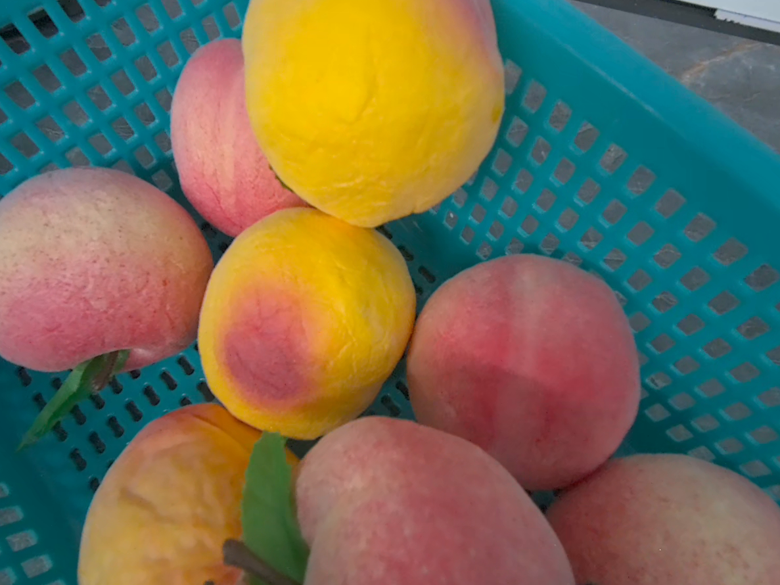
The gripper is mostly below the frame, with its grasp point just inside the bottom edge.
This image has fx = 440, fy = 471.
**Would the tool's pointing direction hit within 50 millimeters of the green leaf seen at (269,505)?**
yep

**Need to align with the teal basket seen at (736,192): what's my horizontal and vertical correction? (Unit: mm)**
right 91, then up 61

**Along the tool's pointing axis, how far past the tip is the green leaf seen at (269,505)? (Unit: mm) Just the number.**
5

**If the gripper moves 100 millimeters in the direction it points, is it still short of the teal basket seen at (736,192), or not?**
nope

